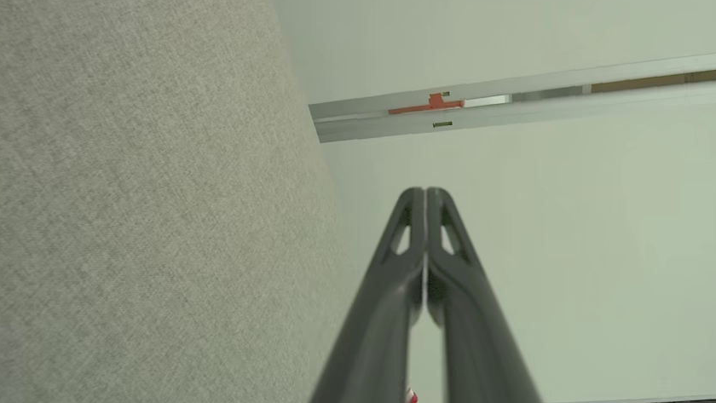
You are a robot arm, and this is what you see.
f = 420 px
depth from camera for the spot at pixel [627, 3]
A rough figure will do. Depth: 0.57m.
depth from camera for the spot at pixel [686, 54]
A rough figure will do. Depth: 0.59m.
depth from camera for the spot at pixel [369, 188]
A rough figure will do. Depth: 0.85m.
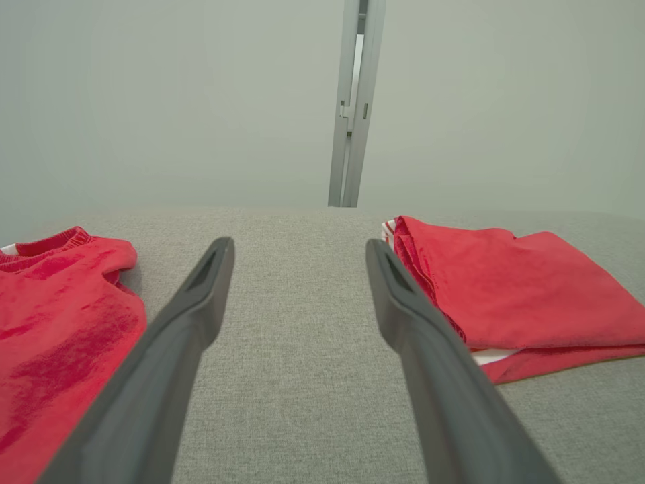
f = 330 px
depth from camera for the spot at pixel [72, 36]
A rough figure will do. Depth: 0.60m.
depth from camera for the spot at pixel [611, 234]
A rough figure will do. Depth: 0.52m.
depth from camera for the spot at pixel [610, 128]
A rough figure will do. Depth: 0.87m.
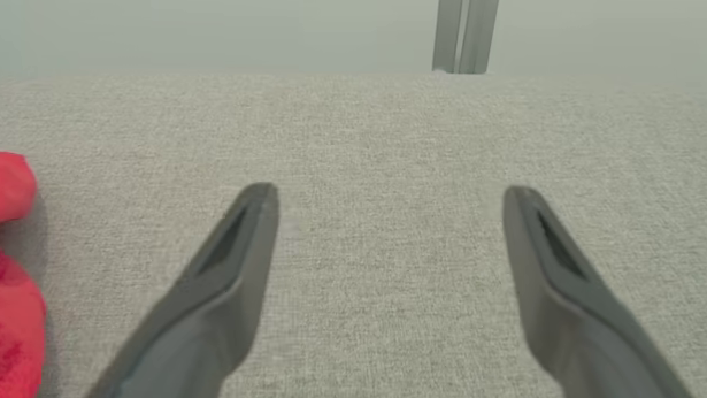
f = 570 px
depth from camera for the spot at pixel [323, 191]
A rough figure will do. Depth: 0.30m.
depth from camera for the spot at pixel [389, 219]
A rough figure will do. Depth: 0.28m.
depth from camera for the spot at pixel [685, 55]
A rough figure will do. Depth: 0.77m.
